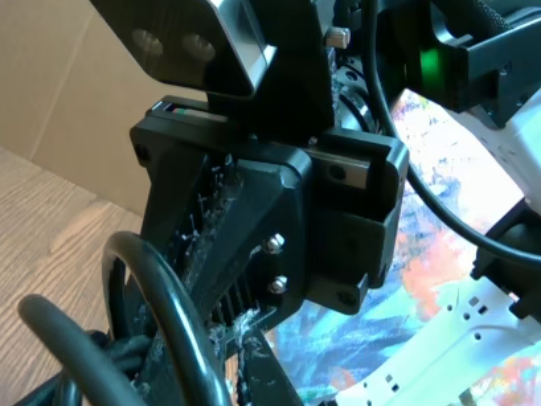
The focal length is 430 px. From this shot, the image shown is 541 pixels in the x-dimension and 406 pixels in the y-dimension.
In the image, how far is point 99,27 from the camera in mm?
769

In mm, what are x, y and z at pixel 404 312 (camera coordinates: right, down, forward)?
(317, 262, 1060)

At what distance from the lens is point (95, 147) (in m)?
0.85

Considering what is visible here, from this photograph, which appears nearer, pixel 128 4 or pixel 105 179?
pixel 128 4

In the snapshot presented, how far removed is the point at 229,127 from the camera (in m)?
0.16

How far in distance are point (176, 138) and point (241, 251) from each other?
0.166ft

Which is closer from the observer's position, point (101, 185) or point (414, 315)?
point (101, 185)

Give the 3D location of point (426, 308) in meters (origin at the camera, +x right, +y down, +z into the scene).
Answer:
(0.369, 0.251, 1.058)

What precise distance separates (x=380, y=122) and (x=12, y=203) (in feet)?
2.31

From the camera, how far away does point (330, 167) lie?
5.76 inches

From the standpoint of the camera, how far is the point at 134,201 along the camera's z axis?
89.9 cm

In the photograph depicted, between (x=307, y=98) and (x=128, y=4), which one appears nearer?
(x=128, y=4)

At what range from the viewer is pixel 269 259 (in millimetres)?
144

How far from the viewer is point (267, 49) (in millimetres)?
121

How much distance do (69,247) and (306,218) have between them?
646 millimetres

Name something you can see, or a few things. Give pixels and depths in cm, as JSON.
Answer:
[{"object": "plain cardboard panel", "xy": [13, 73], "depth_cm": 79.1}, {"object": "multicoloured sheet", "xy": [437, 271], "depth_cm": 102.1}]

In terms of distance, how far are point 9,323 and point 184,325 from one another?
545 mm

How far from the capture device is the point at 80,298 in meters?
0.61
